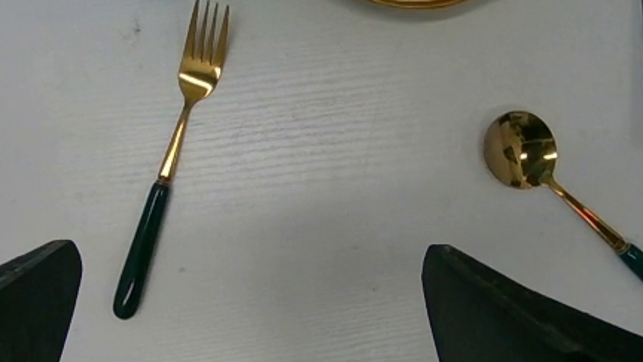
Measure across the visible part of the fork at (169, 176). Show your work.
Actual span ≈ 18.3 cm
Opposite edges: (132, 314), (217, 5)
Span in the image = sqrt((217 - 132)^2 + (314 - 5)^2) = 320 px
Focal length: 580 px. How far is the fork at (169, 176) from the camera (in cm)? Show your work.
Distance = focal length * actual span / span in the image = 580 * 18.3 / 320 = 33.2 cm
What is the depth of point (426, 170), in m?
0.332
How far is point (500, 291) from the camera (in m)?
0.107
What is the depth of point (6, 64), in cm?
34.8
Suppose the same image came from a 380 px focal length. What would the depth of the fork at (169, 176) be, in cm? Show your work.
Distance = focal length * actual span / span in the image = 380 * 18.3 / 320 = 21.7 cm
